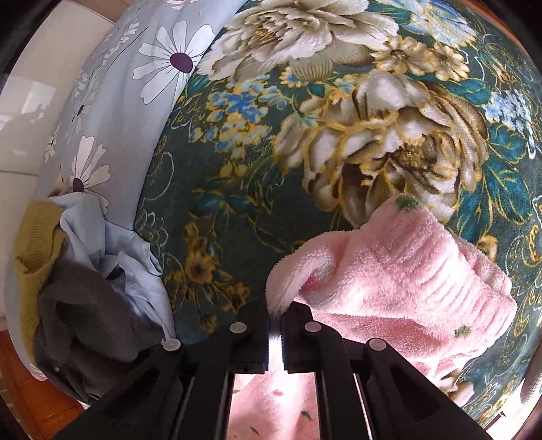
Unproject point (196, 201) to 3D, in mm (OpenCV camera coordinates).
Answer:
(-86, -23, 235)

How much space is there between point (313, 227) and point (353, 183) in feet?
0.181

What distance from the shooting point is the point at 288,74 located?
8.01 inches

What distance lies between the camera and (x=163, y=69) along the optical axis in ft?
0.706

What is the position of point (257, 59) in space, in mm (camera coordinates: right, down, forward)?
(-17, -209, 215)

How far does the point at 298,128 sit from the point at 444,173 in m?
0.155

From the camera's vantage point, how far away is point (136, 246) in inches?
9.70

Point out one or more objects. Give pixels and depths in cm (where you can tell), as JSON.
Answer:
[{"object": "floral blanket", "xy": [257, 175], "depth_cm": 21.1}, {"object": "fluffy pink garment", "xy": [401, 278]}, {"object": "mustard knit", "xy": [35, 237]}, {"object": "daisy-print pillow", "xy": [134, 83], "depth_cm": 22.0}]

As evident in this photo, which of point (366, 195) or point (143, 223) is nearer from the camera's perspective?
point (366, 195)

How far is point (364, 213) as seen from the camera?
0.175 meters

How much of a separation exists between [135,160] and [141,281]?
0.544 feet

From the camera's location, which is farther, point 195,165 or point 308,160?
point 195,165

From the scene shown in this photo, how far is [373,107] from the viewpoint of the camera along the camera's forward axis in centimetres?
17.4

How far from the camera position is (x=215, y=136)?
0.227 m

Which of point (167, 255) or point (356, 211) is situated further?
point (167, 255)

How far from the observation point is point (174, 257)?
0.810 ft

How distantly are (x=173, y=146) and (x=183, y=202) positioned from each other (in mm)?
80

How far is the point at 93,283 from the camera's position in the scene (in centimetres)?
16.5
